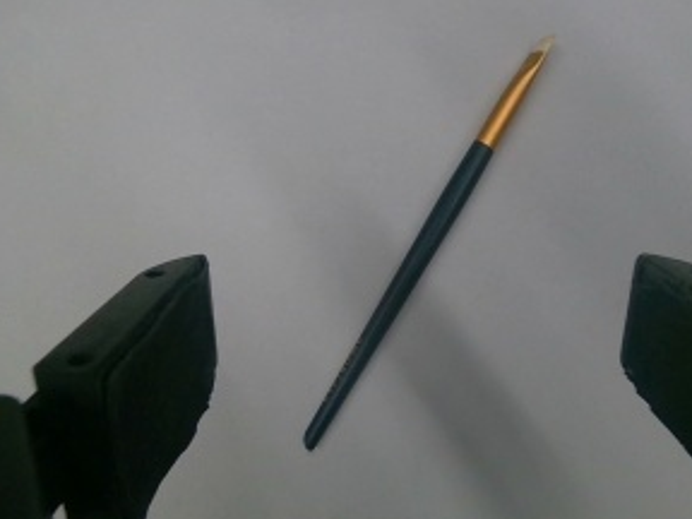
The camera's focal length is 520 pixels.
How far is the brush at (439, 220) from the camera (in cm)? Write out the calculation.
Physical span: about 15.5 cm
Edges: (308, 449), (545, 39)
Span in the image = sqrt((545 - 308)^2 + (449 - 39)^2) = 474 px
Distance = focal length * physical span / span in the image = 520 * 15.5 / 474 = 17.0 cm
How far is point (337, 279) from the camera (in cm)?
17.2
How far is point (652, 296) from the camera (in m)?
0.088
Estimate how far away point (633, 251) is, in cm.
16.5
